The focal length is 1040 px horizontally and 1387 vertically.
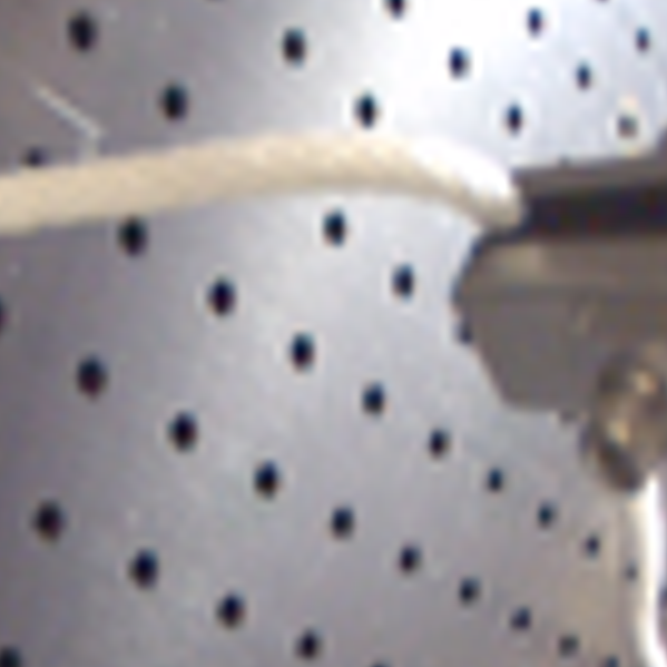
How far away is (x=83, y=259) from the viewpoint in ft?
0.688

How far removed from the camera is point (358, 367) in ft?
0.839

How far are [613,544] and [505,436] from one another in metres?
0.062

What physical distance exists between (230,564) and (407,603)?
0.056m

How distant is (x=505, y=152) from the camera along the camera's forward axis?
28.7cm

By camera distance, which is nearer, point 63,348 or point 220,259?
point 63,348

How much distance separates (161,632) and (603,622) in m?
0.161

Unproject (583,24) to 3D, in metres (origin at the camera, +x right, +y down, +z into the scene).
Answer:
(0.078, -0.071, 0.307)

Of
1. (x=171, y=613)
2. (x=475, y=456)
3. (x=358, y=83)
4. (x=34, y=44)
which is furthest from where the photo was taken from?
(x=475, y=456)

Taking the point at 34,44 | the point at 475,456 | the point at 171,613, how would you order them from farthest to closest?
the point at 475,456 > the point at 171,613 > the point at 34,44

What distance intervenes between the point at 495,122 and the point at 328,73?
0.059 meters

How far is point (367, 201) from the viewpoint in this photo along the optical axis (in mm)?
256

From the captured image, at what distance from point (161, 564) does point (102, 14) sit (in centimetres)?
9.1

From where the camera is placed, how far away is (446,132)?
27.2 cm

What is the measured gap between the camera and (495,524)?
0.288m

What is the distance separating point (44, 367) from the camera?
0.205m

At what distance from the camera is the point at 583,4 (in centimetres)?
30.7

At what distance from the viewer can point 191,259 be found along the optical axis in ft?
0.742

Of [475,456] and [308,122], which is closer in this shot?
[308,122]

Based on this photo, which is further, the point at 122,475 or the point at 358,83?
the point at 358,83

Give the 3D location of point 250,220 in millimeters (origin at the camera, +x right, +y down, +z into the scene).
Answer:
(-19, -19, 235)

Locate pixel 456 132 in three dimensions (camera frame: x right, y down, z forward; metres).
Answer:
(0.033, -0.040, 0.274)

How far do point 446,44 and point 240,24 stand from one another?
6.5 cm
